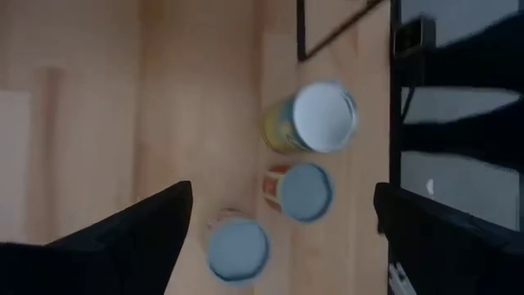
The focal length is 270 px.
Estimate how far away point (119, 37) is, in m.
0.28
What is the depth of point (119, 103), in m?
0.28
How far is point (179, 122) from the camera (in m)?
0.30
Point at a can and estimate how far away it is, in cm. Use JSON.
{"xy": [309, 124], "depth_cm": 23.7}
